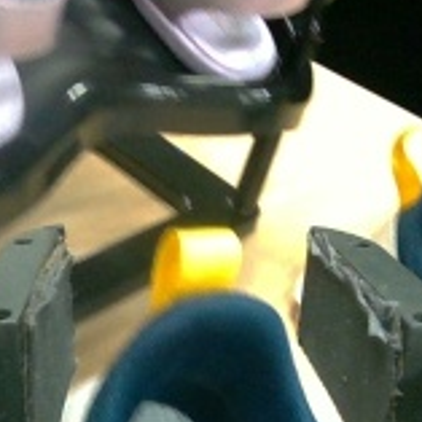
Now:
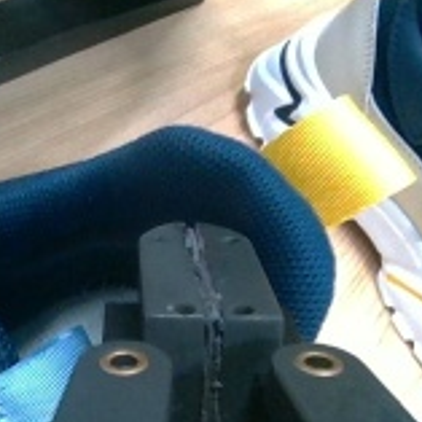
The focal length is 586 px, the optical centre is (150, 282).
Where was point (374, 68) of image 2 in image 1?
hidden
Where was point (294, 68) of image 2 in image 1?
hidden
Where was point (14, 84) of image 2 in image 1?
[106, 314]
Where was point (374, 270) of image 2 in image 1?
out of view
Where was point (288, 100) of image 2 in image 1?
hidden
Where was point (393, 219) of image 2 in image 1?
out of view
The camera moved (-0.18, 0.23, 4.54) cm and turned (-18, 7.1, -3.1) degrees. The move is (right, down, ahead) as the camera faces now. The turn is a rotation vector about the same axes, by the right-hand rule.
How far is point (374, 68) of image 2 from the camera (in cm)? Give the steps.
In image 1: hidden, so can't triangulate
Estimated depth ~ 21.0 cm
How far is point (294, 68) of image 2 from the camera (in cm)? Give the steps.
In image 1: hidden, so can't triangulate
Estimated depth ~ 24.1 cm
